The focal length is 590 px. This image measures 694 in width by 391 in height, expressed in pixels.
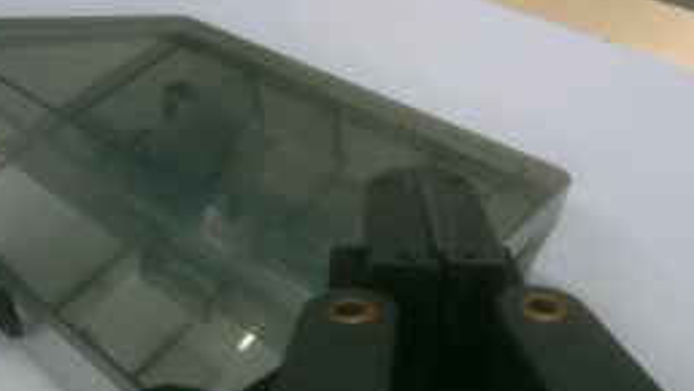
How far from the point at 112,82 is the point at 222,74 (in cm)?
5.0

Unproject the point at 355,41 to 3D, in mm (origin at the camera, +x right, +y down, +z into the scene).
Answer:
(5, -90, 340)

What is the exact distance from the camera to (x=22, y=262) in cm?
20.1

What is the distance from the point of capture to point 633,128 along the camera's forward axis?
0.913 feet

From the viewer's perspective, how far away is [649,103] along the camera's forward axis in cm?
28.8

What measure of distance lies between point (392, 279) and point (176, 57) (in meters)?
0.227

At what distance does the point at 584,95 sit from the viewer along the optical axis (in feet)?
0.969

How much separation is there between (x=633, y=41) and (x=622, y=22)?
0.021m

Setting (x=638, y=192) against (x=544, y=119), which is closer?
(x=638, y=192)

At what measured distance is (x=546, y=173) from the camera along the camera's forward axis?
20.8 cm

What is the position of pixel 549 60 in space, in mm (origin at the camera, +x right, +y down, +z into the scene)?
(111, -74, 316)

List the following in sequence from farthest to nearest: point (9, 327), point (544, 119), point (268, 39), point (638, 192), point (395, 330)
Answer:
point (268, 39) > point (544, 119) > point (638, 192) > point (9, 327) > point (395, 330)

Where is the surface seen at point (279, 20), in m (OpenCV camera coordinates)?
(-0.042, -0.109, 0.362)

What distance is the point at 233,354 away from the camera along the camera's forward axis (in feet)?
0.686

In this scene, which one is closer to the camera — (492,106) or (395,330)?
(395,330)

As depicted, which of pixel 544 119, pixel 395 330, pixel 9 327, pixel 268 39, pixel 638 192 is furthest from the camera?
pixel 268 39

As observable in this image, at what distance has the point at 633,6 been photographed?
38.5cm

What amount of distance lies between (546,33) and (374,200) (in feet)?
0.919

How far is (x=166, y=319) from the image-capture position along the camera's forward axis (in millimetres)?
215

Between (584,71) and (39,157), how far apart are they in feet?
0.870

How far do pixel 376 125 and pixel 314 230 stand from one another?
0.049 m

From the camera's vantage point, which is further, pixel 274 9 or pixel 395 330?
pixel 274 9

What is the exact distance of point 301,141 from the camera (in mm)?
253
